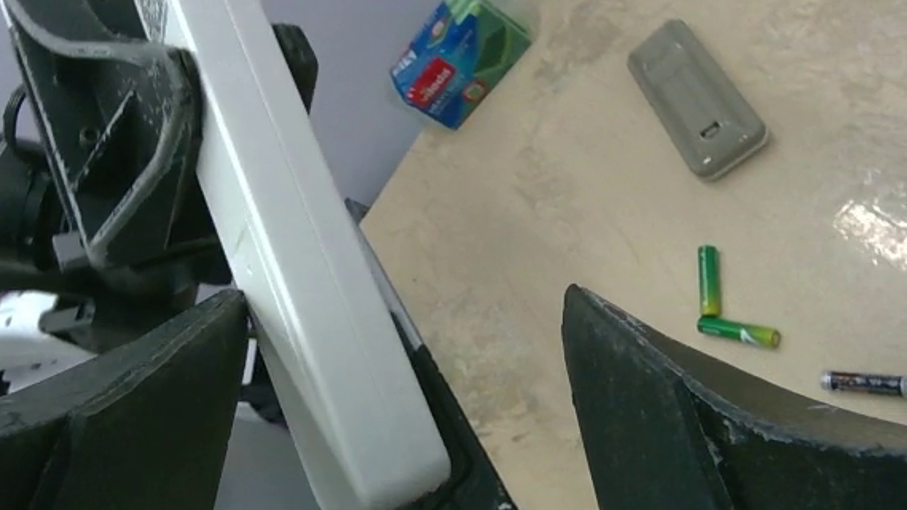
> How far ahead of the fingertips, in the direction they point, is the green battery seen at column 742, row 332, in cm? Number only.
9.2
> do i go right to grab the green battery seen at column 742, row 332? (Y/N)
Y
